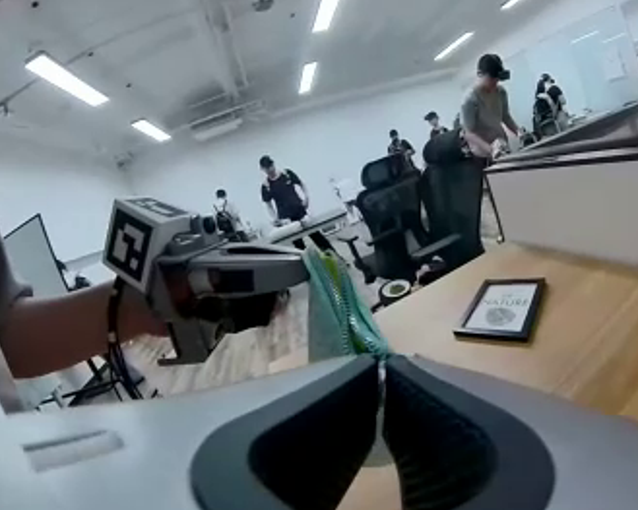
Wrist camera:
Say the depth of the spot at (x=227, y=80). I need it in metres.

~4.43 m

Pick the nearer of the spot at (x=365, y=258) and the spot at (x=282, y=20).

the spot at (x=365, y=258)

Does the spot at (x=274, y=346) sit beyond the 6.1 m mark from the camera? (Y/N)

N

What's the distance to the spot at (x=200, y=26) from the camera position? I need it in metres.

~2.85 m

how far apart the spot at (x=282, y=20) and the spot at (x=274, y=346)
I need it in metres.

~4.15 m

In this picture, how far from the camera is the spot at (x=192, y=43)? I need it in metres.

~3.22 m

